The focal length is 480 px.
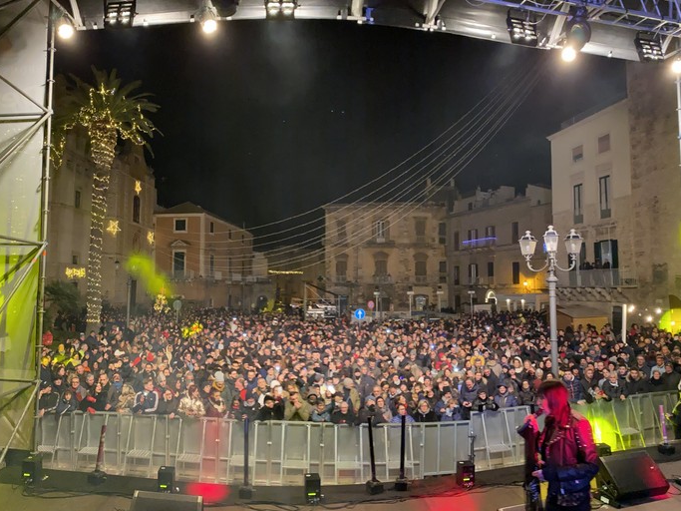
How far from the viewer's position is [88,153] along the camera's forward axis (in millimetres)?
29131

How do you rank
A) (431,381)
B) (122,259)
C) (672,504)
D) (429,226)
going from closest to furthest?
(672,504) → (431,381) → (122,259) → (429,226)

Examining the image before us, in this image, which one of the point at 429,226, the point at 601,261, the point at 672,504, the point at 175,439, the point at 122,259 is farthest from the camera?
the point at 429,226

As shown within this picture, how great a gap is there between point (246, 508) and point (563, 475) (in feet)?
13.2

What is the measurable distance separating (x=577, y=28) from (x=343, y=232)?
4410cm

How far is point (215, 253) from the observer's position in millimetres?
50623

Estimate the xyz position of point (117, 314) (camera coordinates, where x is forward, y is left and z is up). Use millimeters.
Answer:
(27420, 12967, -3451)

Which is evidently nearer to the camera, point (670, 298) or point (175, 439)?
point (175, 439)

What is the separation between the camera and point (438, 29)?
23.5 ft

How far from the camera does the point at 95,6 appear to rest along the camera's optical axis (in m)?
6.51

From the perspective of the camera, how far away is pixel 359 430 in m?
7.12

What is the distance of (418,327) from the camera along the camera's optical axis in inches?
879

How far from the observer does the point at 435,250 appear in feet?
167

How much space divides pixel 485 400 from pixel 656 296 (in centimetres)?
1733

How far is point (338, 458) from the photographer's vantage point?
23.2 feet

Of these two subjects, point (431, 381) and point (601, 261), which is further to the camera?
point (601, 261)

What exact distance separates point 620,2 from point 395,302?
145 feet

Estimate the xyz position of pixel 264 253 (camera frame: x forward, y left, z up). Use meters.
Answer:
(61.61, 9.83, 0.30)

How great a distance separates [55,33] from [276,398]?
6352mm

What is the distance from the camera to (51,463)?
7.26 metres

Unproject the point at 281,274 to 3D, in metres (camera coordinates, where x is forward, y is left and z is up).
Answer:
(59.63, 7.39, -2.45)

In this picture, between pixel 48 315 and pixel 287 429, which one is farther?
pixel 48 315

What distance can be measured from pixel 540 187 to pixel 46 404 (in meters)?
38.1
